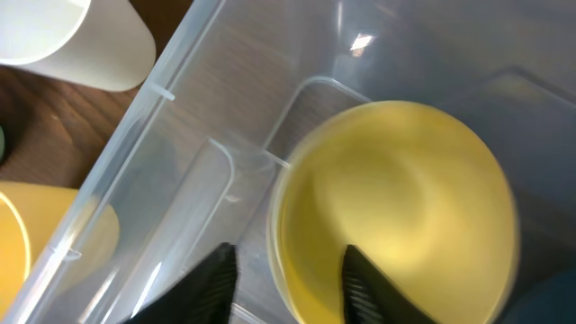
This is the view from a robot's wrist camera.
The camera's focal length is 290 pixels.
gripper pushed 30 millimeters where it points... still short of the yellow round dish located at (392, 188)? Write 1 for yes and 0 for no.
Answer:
1
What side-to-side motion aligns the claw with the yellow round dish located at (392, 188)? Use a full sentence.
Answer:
The left-right offset of the yellow round dish located at (392, 188) with respect to the end effector is 62 millimeters right.
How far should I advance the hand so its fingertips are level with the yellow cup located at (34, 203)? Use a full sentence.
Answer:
In the gripper's forward direction, the gap from the tips to the yellow cup located at (34, 203) measures 46 millimeters.
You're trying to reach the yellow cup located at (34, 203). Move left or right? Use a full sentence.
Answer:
To bring the tool in line with the yellow cup located at (34, 203), nudge it left.
